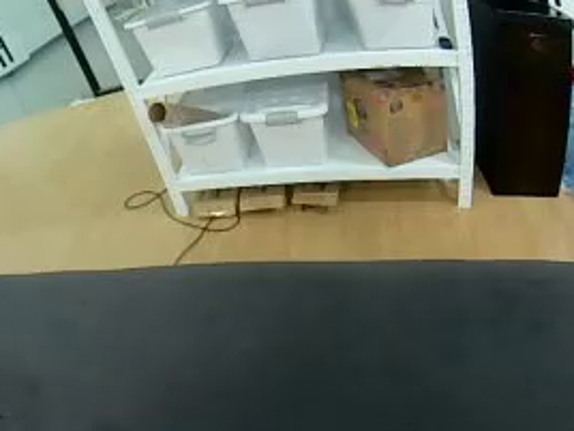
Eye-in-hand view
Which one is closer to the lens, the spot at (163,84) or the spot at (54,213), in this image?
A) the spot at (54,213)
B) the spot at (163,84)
B) the spot at (163,84)

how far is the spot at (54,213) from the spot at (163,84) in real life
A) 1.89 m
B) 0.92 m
B) 0.92 m

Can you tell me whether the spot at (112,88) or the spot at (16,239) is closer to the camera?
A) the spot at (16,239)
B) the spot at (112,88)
A) the spot at (16,239)

